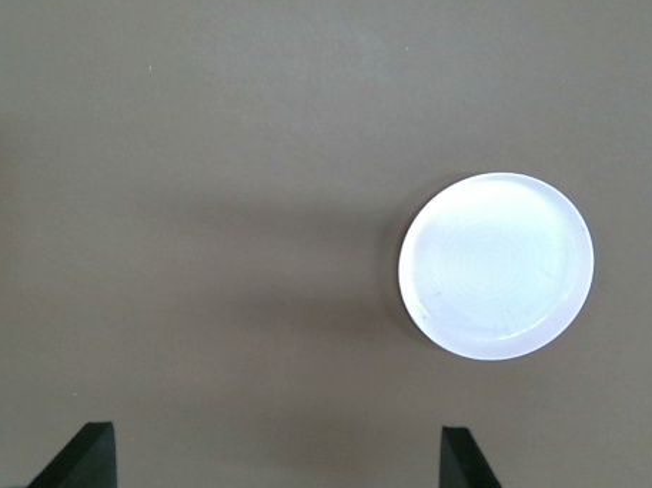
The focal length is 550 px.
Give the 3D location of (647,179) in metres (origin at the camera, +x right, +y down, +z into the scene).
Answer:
(0.307, -0.062, 0.526)

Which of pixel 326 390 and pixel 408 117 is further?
pixel 326 390

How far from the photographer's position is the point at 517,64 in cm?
50.8

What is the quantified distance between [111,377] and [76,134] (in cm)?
25.3

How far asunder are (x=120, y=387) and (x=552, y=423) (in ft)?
1.498

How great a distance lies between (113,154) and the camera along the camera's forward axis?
1.751ft

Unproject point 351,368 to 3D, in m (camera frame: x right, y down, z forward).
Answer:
(0.027, 0.129, 0.572)

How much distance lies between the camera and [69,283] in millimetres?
561

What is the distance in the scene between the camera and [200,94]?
52.0 cm

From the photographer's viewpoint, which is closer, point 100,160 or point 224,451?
point 100,160

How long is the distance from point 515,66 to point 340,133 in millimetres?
173

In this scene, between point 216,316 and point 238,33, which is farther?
point 216,316

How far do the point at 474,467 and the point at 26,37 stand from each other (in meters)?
0.558

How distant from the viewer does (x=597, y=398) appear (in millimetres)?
572

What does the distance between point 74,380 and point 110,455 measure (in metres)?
0.494

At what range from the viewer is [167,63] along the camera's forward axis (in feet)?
1.691

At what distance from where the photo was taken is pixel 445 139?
52.3 centimetres

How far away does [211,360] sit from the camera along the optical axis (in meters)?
0.574

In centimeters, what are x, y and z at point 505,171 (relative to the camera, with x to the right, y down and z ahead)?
(17.2, -6.9, 52.8)

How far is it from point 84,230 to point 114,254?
0.125 feet

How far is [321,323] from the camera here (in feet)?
1.847
